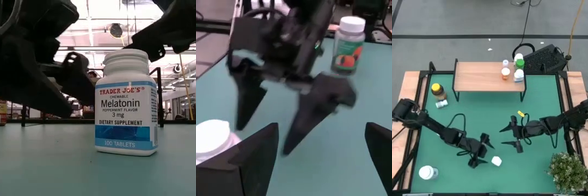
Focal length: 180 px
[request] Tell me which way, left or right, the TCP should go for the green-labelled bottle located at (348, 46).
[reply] right
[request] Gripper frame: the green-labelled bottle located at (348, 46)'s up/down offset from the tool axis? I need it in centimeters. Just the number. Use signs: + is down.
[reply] -3.0
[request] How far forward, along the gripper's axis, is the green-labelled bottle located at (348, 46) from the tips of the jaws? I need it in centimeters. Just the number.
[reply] 27.9
